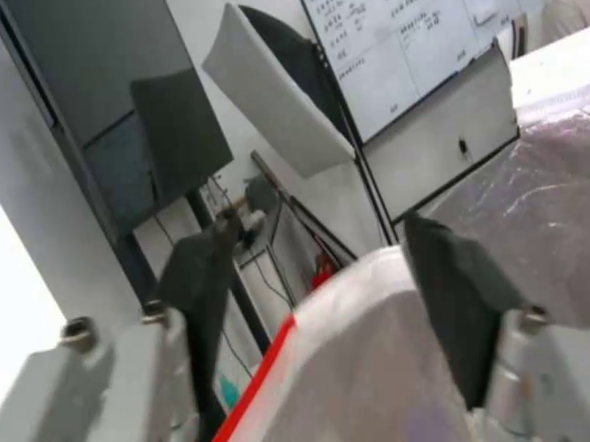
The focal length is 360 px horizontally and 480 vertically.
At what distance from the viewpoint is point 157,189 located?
0.82 m

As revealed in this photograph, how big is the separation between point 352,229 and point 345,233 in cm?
6.8

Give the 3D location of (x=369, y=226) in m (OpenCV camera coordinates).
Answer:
(0.644, 0.037, 3.110)

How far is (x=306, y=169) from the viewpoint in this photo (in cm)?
193.6

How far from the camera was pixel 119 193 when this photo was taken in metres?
0.68

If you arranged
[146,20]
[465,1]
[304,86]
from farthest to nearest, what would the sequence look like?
[465,1]
[304,86]
[146,20]

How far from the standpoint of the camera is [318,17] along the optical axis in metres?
2.58

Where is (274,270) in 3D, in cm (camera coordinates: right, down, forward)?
(-11.4, 20.5, 193.3)

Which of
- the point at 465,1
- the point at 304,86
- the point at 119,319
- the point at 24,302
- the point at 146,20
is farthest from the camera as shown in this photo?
the point at 465,1

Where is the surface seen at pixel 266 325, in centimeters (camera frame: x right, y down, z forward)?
(-14.1, 38.4, 172.8)

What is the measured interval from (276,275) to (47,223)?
1.28 m

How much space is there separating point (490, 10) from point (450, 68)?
39.8 cm

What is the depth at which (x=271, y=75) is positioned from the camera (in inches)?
57.84

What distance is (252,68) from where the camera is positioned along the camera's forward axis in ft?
5.02

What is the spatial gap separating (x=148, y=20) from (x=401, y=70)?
1917 millimetres

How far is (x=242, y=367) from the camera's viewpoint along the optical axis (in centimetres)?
131.6

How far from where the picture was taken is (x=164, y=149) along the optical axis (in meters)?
0.93

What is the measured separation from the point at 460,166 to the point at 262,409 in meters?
3.06

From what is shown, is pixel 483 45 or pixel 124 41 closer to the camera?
pixel 124 41

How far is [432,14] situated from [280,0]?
42.28 inches

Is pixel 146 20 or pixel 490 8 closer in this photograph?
pixel 146 20

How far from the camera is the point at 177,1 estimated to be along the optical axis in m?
2.61
